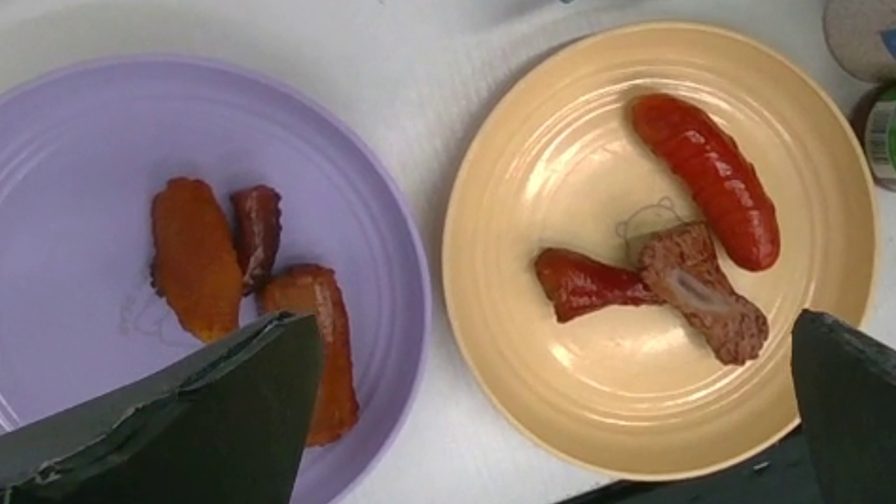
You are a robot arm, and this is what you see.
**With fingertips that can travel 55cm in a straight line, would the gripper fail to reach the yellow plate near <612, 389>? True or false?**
False.

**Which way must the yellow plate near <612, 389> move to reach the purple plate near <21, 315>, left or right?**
Left.

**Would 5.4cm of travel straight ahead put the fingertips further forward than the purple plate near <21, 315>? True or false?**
False.

